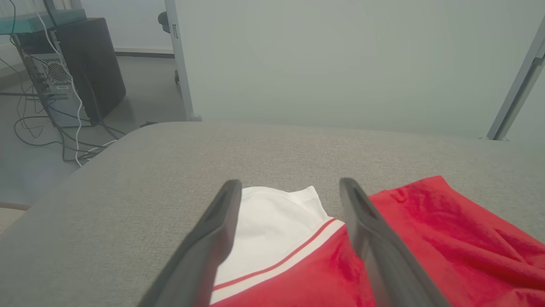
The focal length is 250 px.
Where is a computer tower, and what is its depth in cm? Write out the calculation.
Location: (80, 38)
Edge pixels: (59, 25), (88, 124)
Span in the image = sqrt((88 - 59)^2 + (124 - 25)^2) = 103 px
Physical span ≈ 45.8 cm
Distance from the camera = focal length * physical span / span in the image = 250 * 45.8 / 103 = 111.2 cm
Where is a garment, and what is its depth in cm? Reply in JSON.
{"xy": [520, 294], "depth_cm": 19.1}
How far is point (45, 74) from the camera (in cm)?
109.9
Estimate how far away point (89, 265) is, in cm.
22.7
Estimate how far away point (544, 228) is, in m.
0.27
